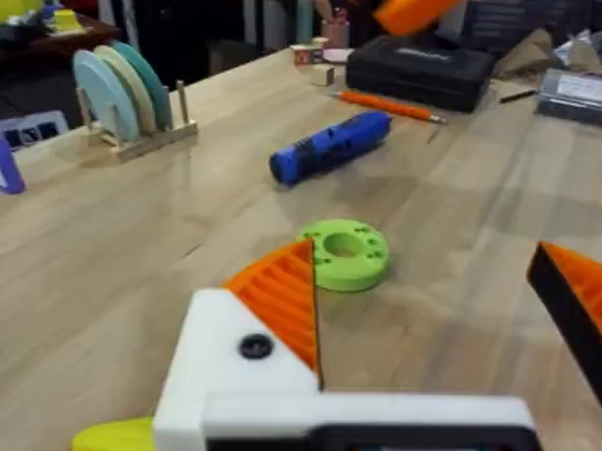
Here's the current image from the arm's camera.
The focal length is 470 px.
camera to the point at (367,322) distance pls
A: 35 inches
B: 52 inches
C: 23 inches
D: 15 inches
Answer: D
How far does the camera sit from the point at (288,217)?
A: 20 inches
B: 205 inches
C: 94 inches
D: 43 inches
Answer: A
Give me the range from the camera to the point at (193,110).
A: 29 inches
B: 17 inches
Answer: A
